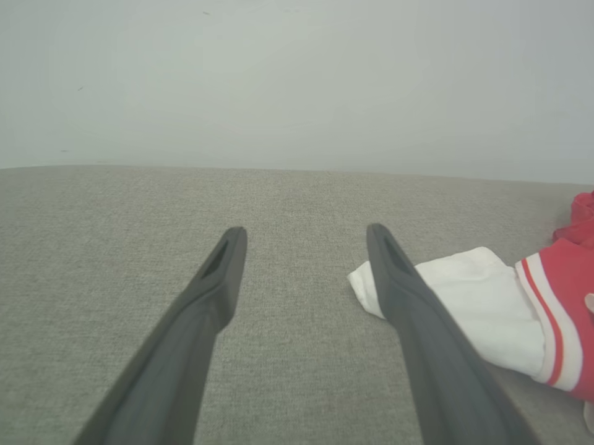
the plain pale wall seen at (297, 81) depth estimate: 485 mm.
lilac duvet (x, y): Not in frame.
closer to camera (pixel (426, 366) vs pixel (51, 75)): Pixel (426, 366).
